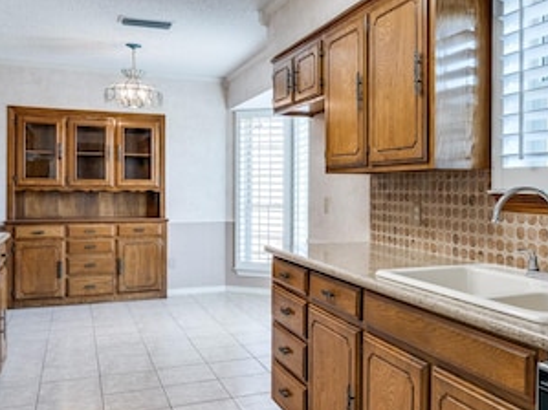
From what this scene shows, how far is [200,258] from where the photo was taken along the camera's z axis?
7.18 metres

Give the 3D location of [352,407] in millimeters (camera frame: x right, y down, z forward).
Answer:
(320, 800, 2356)

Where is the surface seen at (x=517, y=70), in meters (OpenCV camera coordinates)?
(0.94, -0.52, 2.17)

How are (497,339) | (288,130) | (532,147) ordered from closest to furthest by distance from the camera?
(497,339) < (532,147) < (288,130)

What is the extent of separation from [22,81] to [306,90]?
13.7 feet

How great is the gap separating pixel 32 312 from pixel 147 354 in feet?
6.97

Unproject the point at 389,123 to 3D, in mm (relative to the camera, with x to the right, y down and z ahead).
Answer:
(527, -371, 2623)

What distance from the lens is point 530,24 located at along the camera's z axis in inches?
82.1

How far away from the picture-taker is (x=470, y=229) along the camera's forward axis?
8.22 feet

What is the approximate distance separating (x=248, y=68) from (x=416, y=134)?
4.10 metres

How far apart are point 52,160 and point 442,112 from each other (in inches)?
209

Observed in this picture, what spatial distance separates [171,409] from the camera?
3.55 meters

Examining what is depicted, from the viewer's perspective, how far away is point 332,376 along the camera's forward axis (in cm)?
254

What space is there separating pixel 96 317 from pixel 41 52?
104 inches

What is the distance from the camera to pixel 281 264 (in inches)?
126

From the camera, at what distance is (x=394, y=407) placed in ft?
6.64

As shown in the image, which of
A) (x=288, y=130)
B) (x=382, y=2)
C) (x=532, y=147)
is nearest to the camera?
(x=532, y=147)

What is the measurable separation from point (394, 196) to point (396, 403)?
1392 millimetres

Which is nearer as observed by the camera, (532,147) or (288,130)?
(532,147)

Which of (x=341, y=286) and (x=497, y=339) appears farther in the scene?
(x=341, y=286)

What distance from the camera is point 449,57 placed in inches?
90.9

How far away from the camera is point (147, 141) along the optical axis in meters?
6.92

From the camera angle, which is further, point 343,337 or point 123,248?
point 123,248
